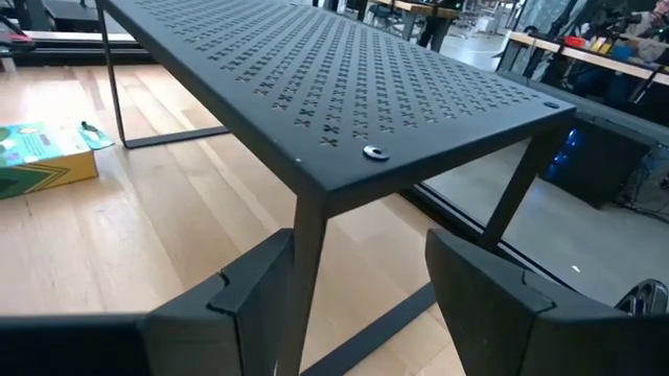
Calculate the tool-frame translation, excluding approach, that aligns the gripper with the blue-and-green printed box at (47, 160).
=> left by 0.246m, then down by 0.022m
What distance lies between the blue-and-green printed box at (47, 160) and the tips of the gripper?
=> roughly 0.301m
